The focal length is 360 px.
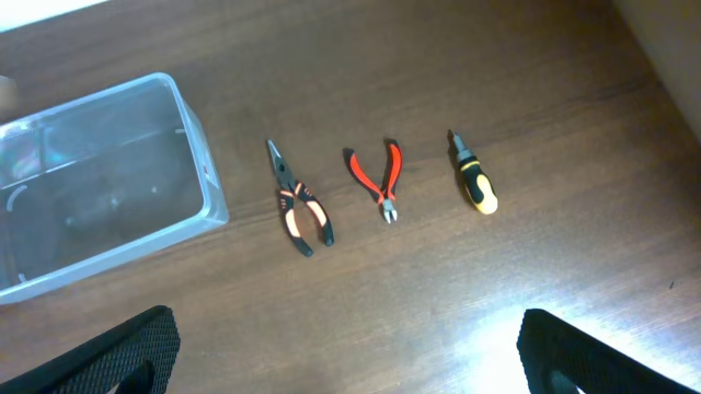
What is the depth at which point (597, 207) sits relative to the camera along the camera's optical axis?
18.36 inches

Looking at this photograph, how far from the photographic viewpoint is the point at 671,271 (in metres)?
0.445

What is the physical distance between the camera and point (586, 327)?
1.416 ft

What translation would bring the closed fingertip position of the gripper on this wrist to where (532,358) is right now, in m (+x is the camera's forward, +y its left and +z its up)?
(-0.006, -0.047, -0.006)

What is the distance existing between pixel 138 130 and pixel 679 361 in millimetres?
751

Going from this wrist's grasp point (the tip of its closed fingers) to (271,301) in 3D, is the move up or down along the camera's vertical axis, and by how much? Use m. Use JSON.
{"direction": "down", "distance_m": 0.098}

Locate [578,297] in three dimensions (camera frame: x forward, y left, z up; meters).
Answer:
(0.440, -0.289, -0.126)

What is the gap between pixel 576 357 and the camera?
7.2 centimetres

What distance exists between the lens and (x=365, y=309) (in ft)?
1.451

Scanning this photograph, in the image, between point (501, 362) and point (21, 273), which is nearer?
point (501, 362)

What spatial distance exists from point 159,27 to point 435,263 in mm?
539

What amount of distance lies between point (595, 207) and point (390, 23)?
38.9 centimetres

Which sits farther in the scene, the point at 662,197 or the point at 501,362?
the point at 662,197

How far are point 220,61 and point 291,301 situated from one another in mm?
364

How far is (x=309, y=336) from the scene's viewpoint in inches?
17.16

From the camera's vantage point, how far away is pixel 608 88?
0.506 metres

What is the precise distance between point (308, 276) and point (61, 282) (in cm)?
30.5

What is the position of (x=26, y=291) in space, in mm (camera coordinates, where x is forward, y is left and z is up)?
(393, 357, -107)

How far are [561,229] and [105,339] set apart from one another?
50.9 centimetres

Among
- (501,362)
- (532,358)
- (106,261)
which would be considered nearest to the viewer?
(532,358)

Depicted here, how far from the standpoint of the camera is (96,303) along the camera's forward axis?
1.475 feet

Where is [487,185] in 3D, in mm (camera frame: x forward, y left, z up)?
(450, -178, 13)

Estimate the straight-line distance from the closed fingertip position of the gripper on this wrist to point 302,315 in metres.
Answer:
0.369

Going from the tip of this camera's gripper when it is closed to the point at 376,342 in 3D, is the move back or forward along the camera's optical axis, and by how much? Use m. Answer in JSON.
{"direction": "forward", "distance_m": 0.338}

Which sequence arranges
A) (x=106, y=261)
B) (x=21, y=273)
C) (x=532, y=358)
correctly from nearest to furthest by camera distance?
1. (x=532, y=358)
2. (x=106, y=261)
3. (x=21, y=273)

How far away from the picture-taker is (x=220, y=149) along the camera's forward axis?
0.495 meters
